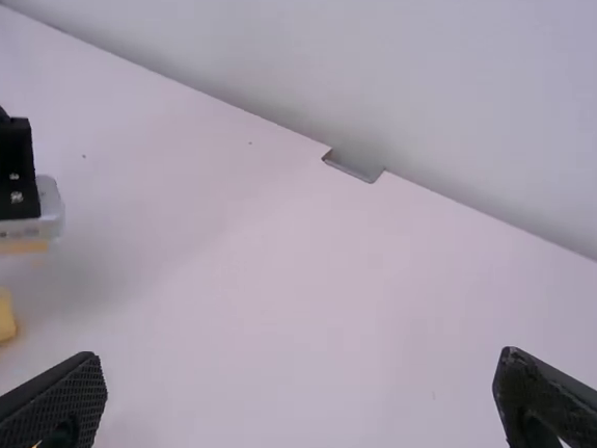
From this vantage point, how far off is the surface at x=27, y=113 (metres)?
=> Maybe 0.469 m.
Say the depth of the surface at x=187, y=334. I need it in metres.
=> About 0.291 m from the camera.
Does the surface at x=314, y=0 appear closer to the camera than the surface at x=196, y=245 in this picture? Write 1 for yes and 0 for no.
=> 0
Depth to the surface at x=84, y=2, please. I need it in metres.
=> 0.603 m from the camera.
I'm trying to tell which is farther from the camera, the surface at x=486, y=307 or the surface at x=75, y=338.
=> The surface at x=486, y=307 is further.
